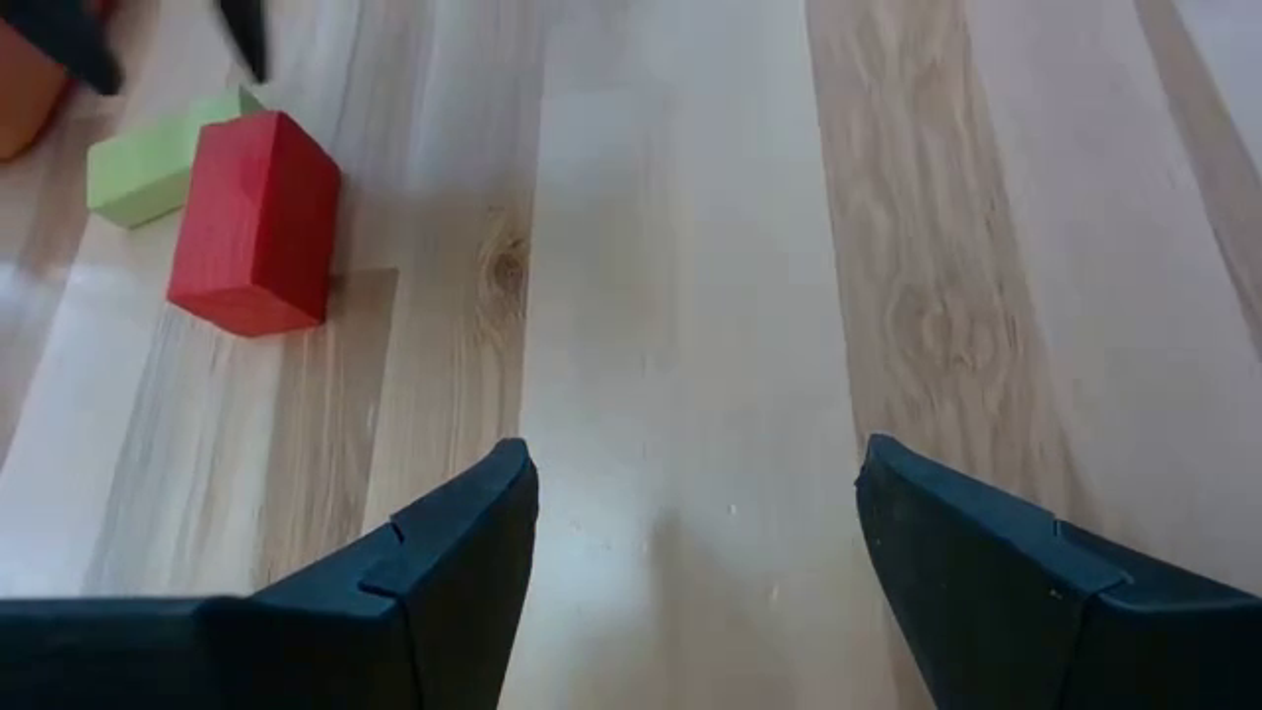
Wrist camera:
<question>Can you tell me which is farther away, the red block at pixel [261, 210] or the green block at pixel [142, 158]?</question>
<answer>the green block</answer>
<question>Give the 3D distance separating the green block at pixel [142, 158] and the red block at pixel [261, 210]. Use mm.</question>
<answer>82 mm</answer>
